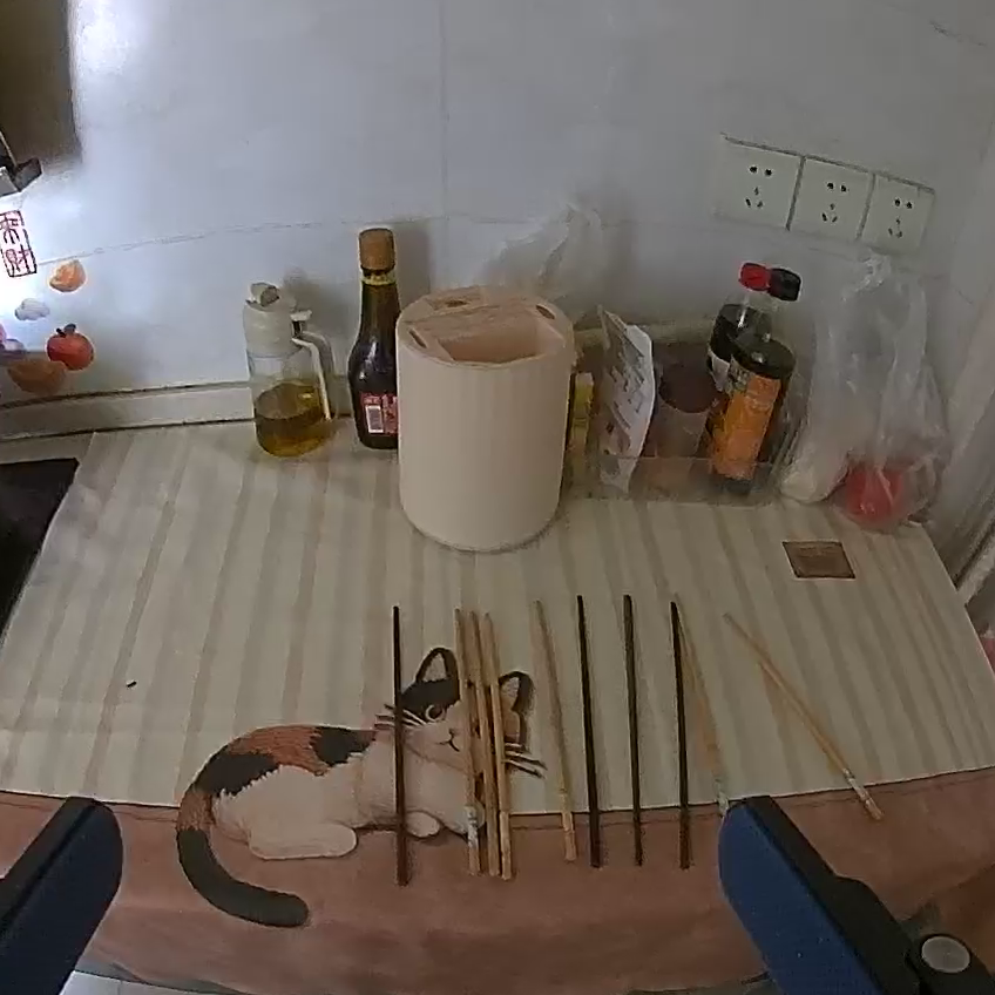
Locate the cat-print cloth seen at column 214, row 590 first; is the cream cylindrical utensil holder seen at column 487, row 363 on its left or right side in the image? Right
Is the cream cylindrical utensil holder seen at column 487, row 363 too wide to fit in a gripper that opens to 7.7 cm? Yes or no? Yes
